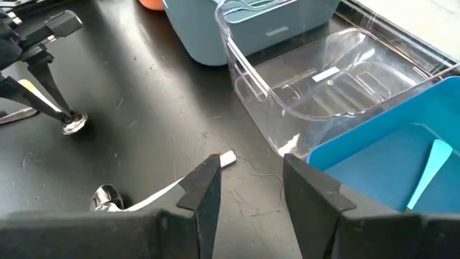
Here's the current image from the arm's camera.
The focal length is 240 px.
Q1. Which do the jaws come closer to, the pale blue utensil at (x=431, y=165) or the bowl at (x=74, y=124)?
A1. pale blue utensil

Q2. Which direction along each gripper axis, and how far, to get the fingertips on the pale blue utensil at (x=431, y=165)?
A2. right 0.198 m, down 0.063 m, forward 0.115 m

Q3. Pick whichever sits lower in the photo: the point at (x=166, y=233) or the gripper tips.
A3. the point at (x=166, y=233)

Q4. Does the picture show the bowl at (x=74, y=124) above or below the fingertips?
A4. above

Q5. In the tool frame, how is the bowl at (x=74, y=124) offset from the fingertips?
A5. left 0.210 m, down 0.043 m, forward 0.187 m

